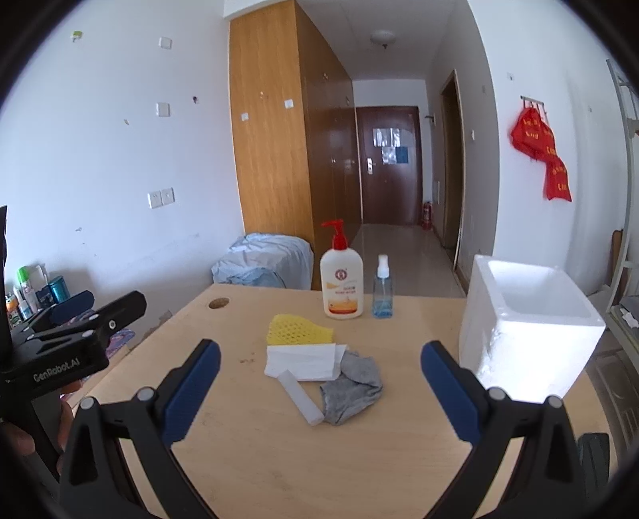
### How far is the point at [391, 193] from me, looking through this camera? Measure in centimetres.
372

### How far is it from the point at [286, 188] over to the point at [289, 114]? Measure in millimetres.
538

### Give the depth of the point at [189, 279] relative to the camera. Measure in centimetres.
134

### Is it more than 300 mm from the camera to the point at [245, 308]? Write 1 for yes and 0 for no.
1

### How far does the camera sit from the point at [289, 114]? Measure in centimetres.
141

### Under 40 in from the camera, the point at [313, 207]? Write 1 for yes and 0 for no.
0

